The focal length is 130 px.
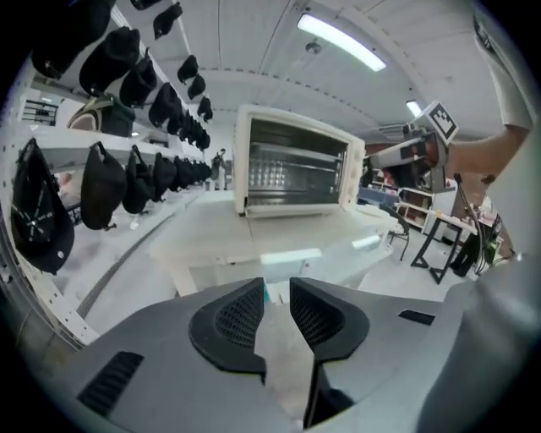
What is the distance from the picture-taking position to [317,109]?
2.999 meters

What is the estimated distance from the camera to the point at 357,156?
14.96 inches

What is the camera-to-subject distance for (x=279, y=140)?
0.307 m

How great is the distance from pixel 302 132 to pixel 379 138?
212.76 inches

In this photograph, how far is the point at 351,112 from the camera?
2666 mm

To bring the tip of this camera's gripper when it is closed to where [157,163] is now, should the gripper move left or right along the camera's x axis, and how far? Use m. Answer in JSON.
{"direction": "left", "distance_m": 0.602}

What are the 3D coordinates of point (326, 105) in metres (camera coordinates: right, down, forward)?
(1.425, -2.922, 2.658)

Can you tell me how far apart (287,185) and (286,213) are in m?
0.089

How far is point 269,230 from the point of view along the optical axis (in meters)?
0.288

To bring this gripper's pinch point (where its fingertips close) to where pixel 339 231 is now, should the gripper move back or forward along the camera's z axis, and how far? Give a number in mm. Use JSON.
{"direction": "forward", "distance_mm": 196}

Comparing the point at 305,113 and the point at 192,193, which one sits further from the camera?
the point at 305,113

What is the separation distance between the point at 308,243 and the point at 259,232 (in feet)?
0.351

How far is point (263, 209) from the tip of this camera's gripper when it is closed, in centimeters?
22.5

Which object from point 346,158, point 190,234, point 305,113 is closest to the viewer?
point 190,234

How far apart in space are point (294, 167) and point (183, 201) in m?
1.051

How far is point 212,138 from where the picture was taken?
14.289 ft

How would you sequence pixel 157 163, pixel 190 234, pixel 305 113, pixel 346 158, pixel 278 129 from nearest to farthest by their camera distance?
pixel 190 234
pixel 278 129
pixel 346 158
pixel 157 163
pixel 305 113

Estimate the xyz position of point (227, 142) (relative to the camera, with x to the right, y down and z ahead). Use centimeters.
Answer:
(-180.9, -286.2, 454.1)

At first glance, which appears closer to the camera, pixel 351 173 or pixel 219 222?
pixel 219 222

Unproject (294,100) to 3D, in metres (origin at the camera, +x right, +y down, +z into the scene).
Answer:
(0.562, -3.029, 2.702)

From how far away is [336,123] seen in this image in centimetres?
362.5

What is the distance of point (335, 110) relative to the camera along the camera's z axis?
2.800 meters

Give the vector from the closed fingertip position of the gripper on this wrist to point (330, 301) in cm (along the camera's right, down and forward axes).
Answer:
(2.7, 0.0, -4.4)

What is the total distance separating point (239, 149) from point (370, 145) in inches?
224.60

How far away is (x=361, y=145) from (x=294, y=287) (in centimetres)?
50.4

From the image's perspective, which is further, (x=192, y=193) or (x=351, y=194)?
(x=192, y=193)

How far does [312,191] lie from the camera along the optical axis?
0.408m
